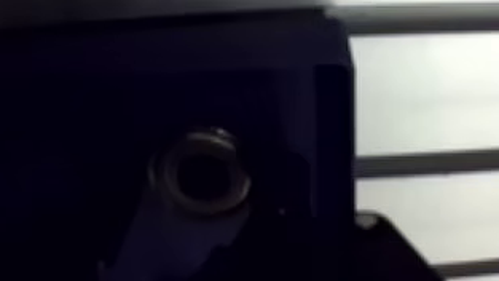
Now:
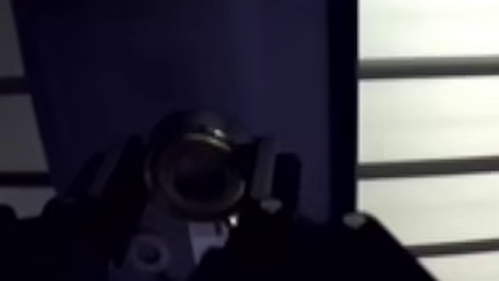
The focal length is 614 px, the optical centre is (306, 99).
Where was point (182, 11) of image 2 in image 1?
[129, 102]
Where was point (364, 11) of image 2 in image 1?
[367, 97]
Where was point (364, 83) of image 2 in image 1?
[367, 181]
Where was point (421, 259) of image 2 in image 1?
out of view
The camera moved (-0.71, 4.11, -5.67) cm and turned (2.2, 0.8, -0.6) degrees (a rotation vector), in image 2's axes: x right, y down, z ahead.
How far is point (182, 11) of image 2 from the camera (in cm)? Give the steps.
In image 1: (129, 102)
Lens distortion: small
Corrected for the turn = (129, 102) rotated by (-2.2, -0.8, 0.6) degrees = (119, 124)
Disparity in y = 124 - 11 = 113 px
Pixels from centre = 124 - 99 = 25 px
Depth = (focal length * move down - pixels from centre * move ahead) / disparity = (614 * 4.11 - 25 * (-5.67)) / 113 = (2523.54 - (-141.75)) / 113 = 2665.29 / 113 = 23.6 cm
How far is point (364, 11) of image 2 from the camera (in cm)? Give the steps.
In image 1: (367, 97)
Lens distortion: small
Corrected for the turn = (367, 97) rotated by (-2.2, -0.8, 0.6) degrees = (358, 121)
Disparity in y = 121 - 11 = 110 px
Pixels from centre = 121 - 99 = 22 px
Depth = (focal length * move down - pixels from centre * move ahead) / disparity = (614 * 4.11 - 22 * (-5.67)) / 110 = (2523.54 - (-124.74)) / 110 = 2648.28 / 110 = 24.1 cm
